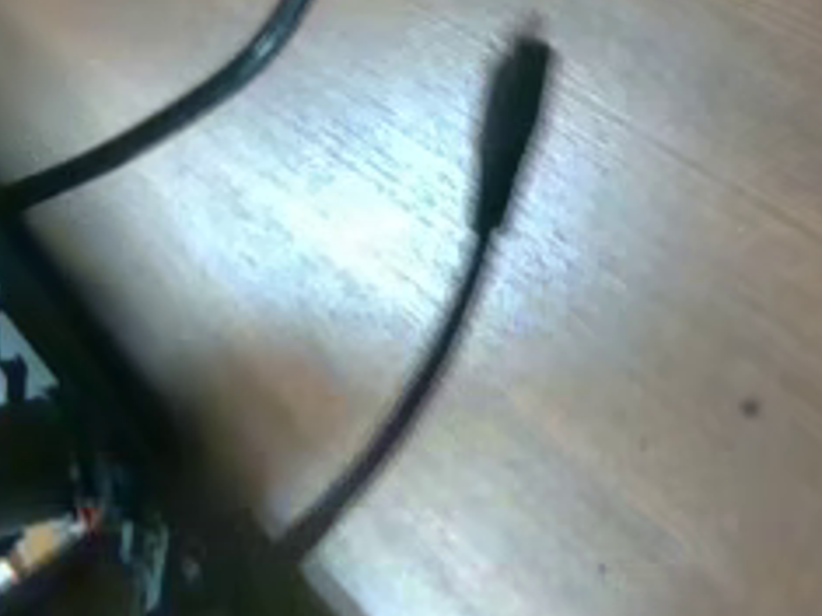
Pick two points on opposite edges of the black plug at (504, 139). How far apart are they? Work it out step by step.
True span ≈ 6.9 cm
Edges: (481, 233), (531, 33)
Apparent span = √((531 - 481)² + (233 - 33)²) = 206 px
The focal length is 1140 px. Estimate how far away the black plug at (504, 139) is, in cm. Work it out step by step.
Depth = focal length × true span / apparent span = 1140 × 6.9 / 206 = 38.2 cm
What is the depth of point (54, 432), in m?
0.543
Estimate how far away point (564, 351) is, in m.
0.361
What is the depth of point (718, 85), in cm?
31.1
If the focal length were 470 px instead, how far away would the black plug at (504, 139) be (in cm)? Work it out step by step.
Depth = focal length × true span / apparent span = 470 × 6.9 / 206 = 15.7 cm
